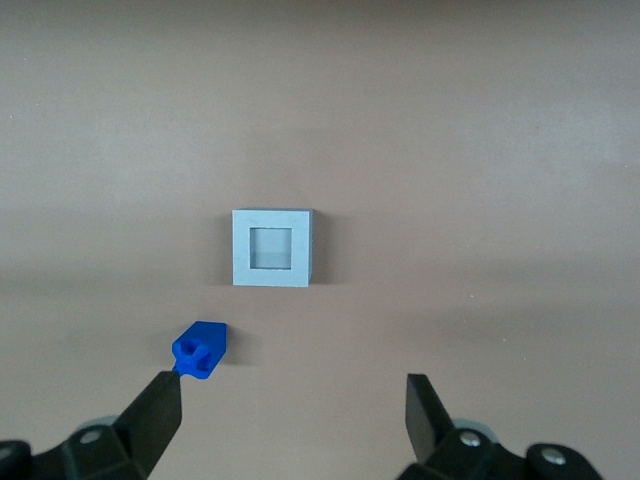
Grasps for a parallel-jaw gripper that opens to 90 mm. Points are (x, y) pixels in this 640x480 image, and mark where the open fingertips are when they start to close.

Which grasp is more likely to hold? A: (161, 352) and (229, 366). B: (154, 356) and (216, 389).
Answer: A

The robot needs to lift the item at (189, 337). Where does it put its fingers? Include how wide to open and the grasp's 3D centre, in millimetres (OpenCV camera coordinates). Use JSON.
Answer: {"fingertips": [[170, 334], [219, 374]], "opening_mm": 82, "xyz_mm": [-166, 146, 492]}

